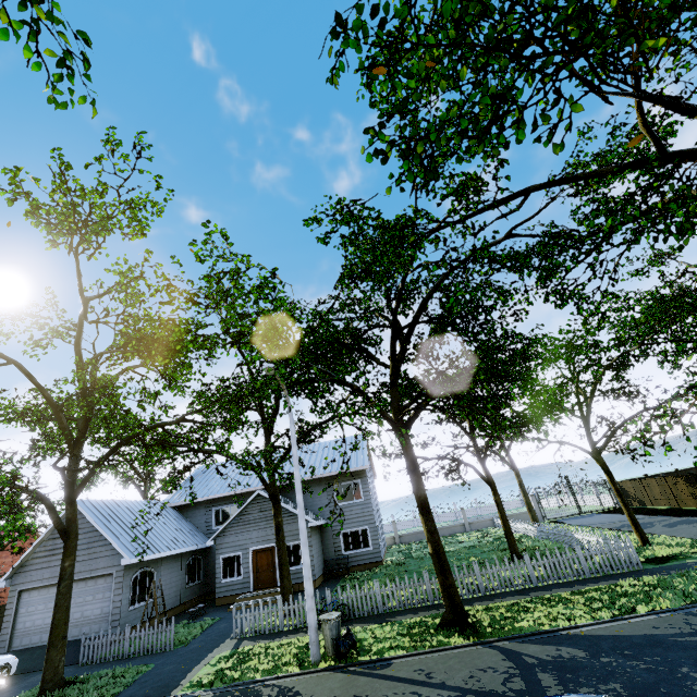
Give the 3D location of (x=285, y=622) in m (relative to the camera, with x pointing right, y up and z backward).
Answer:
(-2.54, -11.10, -14.12)

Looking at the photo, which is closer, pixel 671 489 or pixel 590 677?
pixel 590 677

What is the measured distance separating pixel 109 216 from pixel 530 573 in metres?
19.4

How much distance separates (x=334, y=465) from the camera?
84.4 feet

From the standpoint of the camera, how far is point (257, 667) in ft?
34.6

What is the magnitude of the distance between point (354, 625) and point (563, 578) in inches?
326

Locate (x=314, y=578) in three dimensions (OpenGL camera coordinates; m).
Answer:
(-1.99, -13.34, -20.19)

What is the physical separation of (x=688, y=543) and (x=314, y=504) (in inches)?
780

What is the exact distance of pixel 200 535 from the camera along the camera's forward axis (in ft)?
79.5

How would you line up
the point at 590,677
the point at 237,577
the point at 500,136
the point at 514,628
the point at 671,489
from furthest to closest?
the point at 671,489
the point at 237,577
the point at 514,628
the point at 590,677
the point at 500,136

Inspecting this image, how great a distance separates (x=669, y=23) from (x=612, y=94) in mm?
3488

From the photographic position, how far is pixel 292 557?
20812mm

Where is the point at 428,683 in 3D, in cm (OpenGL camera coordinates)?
(184, -772, -803)

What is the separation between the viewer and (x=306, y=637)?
12195 millimetres

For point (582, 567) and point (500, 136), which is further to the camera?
point (582, 567)

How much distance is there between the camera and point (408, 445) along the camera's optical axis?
1269 centimetres

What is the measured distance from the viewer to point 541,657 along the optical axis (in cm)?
823

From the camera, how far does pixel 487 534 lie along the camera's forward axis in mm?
28000

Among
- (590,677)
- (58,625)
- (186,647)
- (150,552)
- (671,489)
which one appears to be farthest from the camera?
(671,489)

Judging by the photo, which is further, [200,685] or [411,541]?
[411,541]

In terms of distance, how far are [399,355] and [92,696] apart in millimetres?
14875

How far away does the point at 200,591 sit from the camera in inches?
896

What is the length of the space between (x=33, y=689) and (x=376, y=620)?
12361 mm
